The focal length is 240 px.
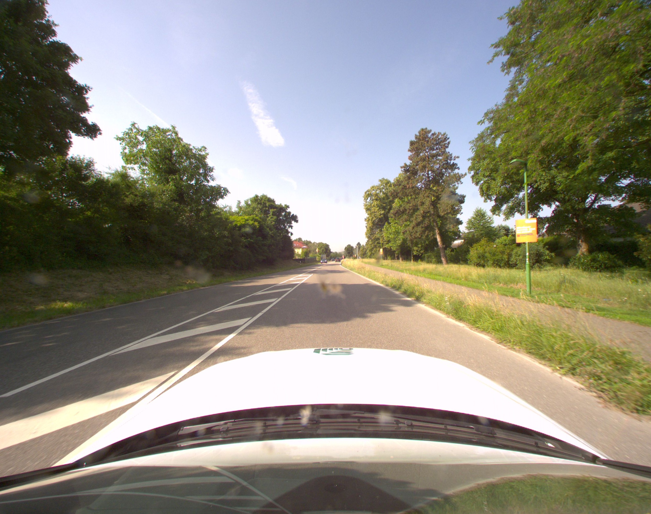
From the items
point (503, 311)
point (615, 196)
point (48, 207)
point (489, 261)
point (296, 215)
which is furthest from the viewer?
point (296, 215)

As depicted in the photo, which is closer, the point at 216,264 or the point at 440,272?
the point at 440,272

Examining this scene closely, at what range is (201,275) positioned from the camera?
20.1m

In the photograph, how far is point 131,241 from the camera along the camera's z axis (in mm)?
16844

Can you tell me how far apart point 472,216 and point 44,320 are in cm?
4635

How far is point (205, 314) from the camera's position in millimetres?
6894

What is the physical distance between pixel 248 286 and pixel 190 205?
13.3 m

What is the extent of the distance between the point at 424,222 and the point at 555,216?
10.6 metres

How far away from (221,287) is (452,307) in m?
12.1

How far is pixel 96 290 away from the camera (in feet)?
37.6

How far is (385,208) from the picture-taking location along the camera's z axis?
5214 cm

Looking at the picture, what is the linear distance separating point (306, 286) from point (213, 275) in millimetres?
12500

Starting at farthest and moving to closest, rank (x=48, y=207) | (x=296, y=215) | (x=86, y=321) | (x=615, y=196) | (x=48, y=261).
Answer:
1. (x=296, y=215)
2. (x=615, y=196)
3. (x=48, y=207)
4. (x=48, y=261)
5. (x=86, y=321)

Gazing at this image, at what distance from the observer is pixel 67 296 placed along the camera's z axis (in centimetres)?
1019

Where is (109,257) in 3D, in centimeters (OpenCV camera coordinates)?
(-1311, 13, 1447)

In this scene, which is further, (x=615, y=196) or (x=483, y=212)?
(x=483, y=212)

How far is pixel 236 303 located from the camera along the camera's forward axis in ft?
27.6

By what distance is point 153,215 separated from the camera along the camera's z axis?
683 inches

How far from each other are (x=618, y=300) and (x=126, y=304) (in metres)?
16.2

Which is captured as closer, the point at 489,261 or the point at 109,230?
the point at 109,230

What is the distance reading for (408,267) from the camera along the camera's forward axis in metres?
26.2

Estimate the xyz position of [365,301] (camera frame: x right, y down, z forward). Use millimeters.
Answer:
(1221, 1575, 8503)

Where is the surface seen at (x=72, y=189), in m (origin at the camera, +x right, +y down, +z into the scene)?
(-14.30, -3.60, 13.55)
